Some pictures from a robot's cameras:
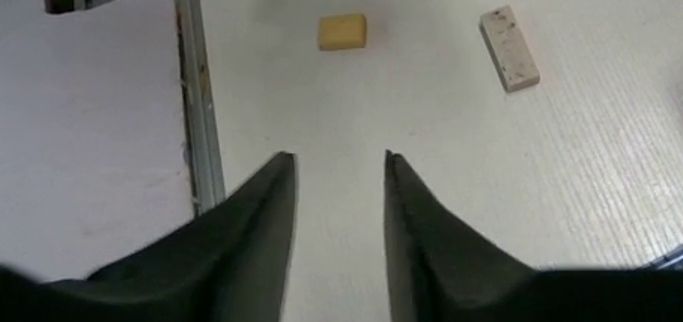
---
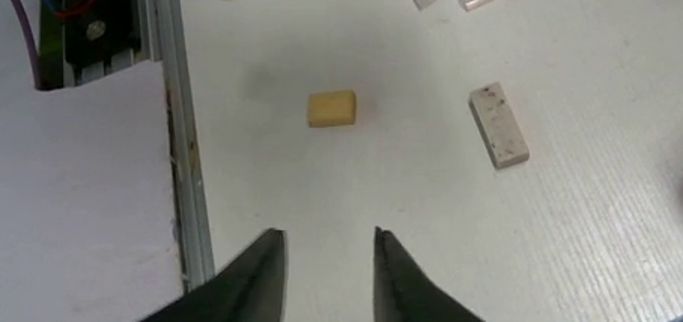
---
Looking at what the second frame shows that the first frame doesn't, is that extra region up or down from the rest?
Up.
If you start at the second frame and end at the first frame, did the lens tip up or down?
Down.
